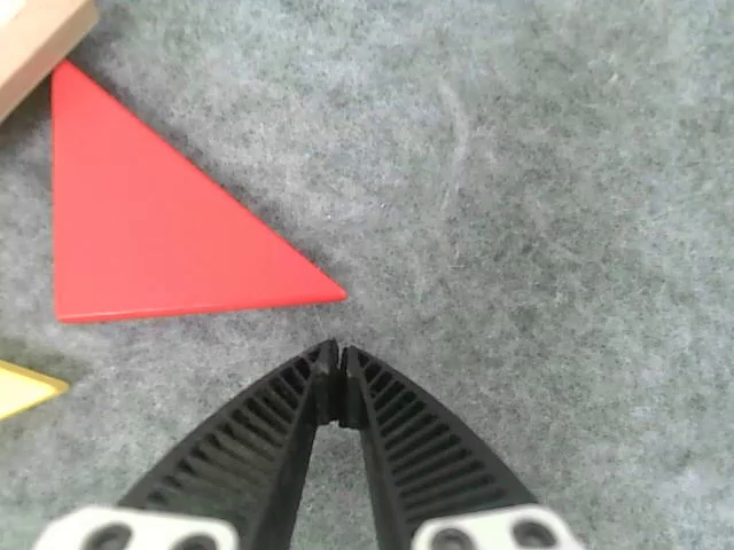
Looking at the spot at (x=655, y=185) and the spot at (x=149, y=225), the one further back is the spot at (x=655, y=185).
The spot at (x=416, y=505) sits 8.1cm from the camera.
The distance from the camera to the spot at (x=621, y=281) is 14.9cm.
From the look of it, the spot at (x=7, y=182) is 13.0cm from the camera.
